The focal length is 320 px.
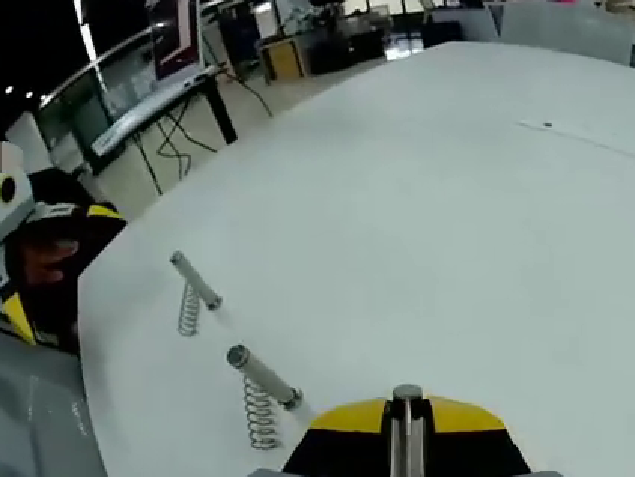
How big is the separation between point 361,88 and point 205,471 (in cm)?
67.4

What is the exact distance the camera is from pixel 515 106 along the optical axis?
14.70 inches

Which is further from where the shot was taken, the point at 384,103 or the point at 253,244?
the point at 384,103

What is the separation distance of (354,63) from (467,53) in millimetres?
4393

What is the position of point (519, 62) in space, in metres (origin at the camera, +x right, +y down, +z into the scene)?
(0.450, -0.444, 0.568)

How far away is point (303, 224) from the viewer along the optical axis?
30.2 centimetres

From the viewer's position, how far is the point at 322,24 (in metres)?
4.159

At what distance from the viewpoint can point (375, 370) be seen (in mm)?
168

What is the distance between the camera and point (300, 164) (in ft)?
1.337

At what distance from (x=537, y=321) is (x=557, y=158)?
0.683 feet

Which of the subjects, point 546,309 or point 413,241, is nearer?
point 546,309

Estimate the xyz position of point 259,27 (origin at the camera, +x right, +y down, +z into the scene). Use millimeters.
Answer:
(-1207, -3531, 4519)

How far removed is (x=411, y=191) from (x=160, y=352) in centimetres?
27.0

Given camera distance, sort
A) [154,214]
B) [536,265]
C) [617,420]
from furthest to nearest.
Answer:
[154,214] → [536,265] → [617,420]

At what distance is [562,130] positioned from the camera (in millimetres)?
293

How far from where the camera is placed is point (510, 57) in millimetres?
613

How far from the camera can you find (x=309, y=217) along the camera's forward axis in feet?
1.006

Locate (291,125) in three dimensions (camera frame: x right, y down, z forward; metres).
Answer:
(-0.055, -0.202, 0.553)

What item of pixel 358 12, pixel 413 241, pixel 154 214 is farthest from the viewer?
pixel 358 12

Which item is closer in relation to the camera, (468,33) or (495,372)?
(495,372)

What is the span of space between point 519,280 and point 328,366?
13.4 cm

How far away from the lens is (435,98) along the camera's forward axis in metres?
0.465

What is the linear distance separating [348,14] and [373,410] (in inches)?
227.40
